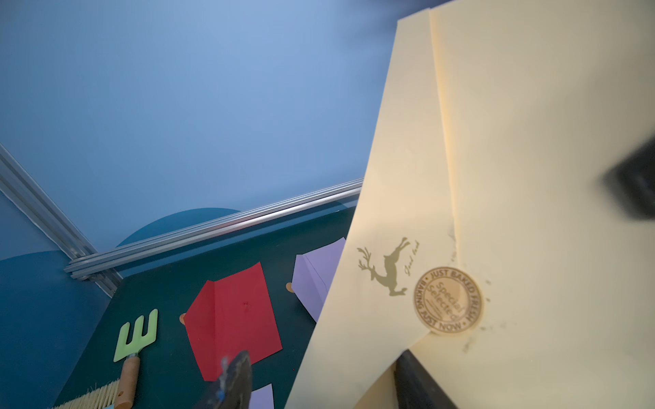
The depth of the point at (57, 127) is 41.1 centimeters.
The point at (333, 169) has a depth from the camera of 60.4 centimeters.
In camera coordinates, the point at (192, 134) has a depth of 47.6 centimeters.
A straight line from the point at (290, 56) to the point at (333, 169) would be 25.1 centimeters long.
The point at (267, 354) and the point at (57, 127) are 53.2 centimeters apart.
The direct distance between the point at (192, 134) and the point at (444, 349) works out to 54.7 centimeters.
